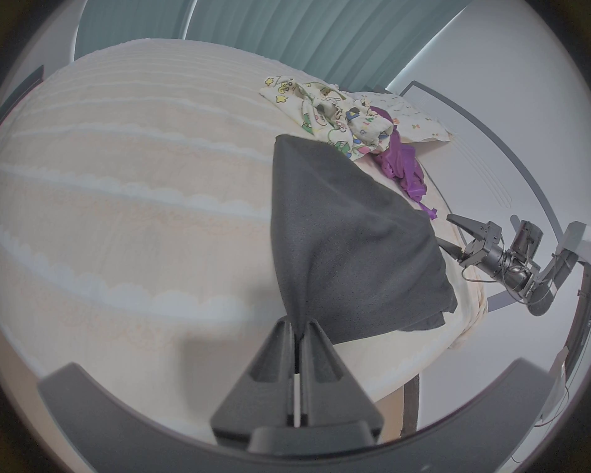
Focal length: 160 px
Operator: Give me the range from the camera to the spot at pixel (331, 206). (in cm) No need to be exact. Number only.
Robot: 15
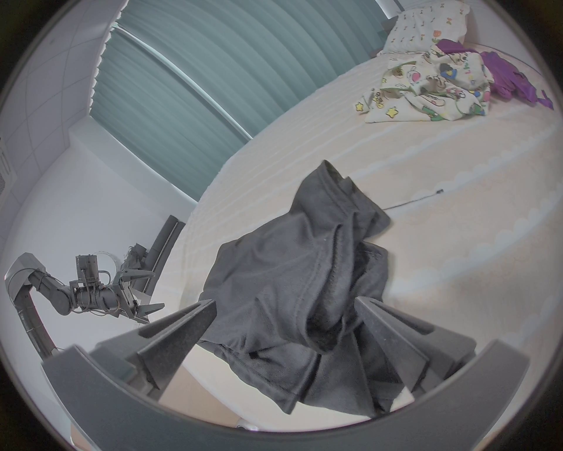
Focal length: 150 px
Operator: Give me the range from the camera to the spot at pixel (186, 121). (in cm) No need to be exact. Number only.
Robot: 135
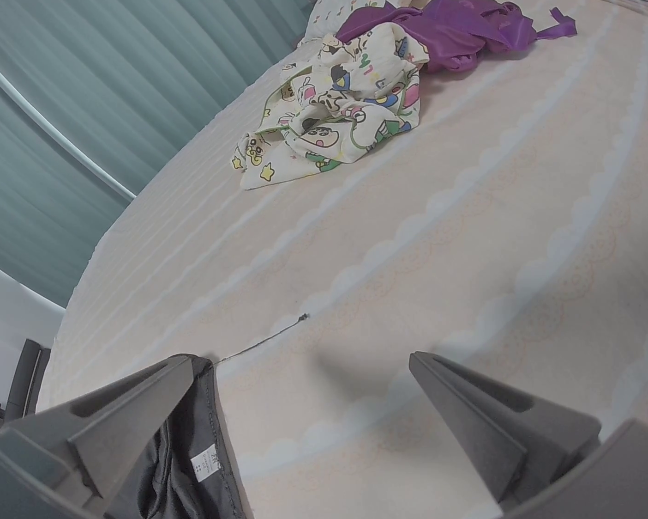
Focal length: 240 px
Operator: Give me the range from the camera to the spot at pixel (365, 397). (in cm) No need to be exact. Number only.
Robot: 12
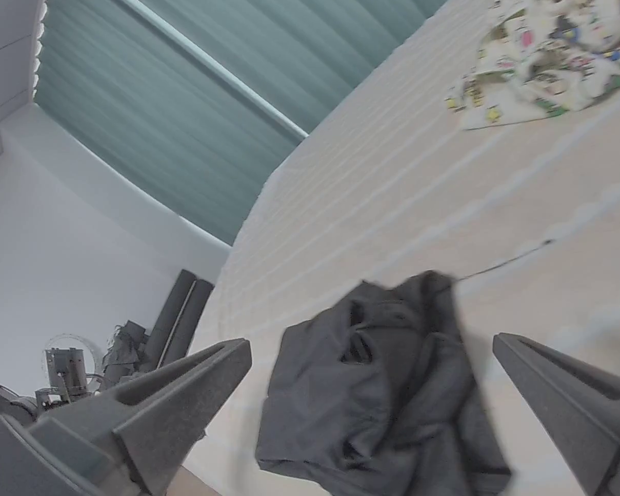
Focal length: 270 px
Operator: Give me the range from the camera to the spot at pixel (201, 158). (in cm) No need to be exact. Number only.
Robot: 202
